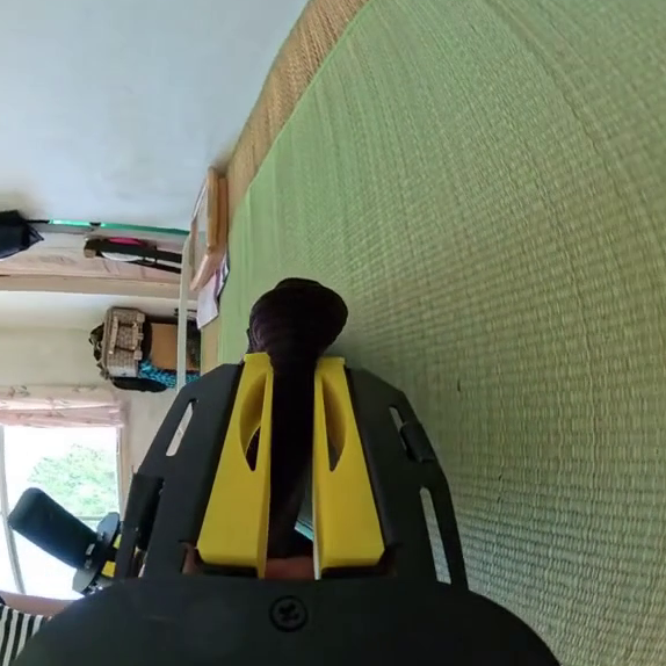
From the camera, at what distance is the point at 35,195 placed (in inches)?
41.52

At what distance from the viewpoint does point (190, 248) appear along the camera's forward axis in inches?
56.60

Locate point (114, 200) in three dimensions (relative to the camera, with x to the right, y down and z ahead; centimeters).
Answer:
(-103.5, -68.0, 128.7)

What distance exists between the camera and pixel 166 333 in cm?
297.3

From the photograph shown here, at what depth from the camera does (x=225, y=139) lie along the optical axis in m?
1.10

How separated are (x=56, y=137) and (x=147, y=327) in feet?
7.64

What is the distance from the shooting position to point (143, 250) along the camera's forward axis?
1.59 metres

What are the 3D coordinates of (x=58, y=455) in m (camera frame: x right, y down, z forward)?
(-3.239, 1.403, 2.775)

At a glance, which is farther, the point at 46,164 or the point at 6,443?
the point at 6,443

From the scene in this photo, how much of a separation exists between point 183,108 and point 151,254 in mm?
933

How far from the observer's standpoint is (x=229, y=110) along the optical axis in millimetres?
969

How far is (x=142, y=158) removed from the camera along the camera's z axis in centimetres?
108.8

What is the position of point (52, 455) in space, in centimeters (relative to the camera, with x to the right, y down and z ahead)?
(-330.5, 139.9, 273.4)

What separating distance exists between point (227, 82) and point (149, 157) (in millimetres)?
486

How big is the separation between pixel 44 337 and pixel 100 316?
3.054ft

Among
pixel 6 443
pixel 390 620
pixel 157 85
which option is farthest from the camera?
pixel 6 443

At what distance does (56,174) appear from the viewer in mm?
993

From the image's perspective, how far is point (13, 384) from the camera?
2.51 m

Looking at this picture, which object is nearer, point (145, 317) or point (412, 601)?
point (412, 601)

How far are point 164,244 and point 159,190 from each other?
1.419 ft

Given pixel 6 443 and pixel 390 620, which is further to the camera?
pixel 6 443

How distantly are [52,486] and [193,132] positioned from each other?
416.5 cm

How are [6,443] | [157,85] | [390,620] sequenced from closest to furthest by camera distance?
1. [390,620]
2. [157,85]
3. [6,443]
